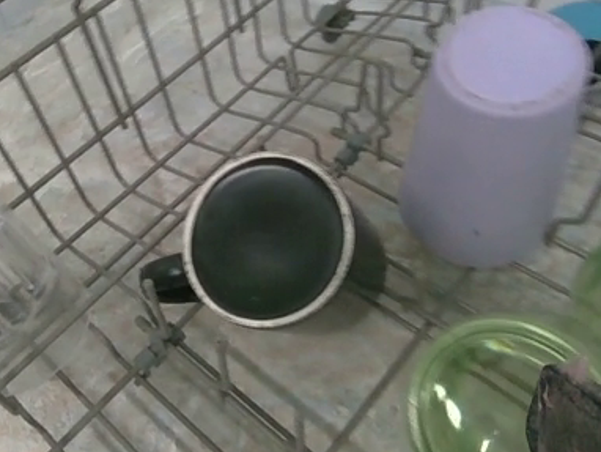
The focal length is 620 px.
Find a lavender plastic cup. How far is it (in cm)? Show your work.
Position in the image: (490, 137)
Endpoints: (417, 120), (569, 153)
Apparent size = √((569 - 417)² + (153 - 120)²) = 156 px
True size ≈ 6.8 cm
Distance from the camera = focal length × true size / apparent size = 620 × 6.8 / 156 = 27.0 cm
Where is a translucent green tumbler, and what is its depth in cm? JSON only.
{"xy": [486, 413], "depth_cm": 18.5}
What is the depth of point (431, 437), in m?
0.188
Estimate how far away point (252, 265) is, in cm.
27.6
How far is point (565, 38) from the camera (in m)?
0.256
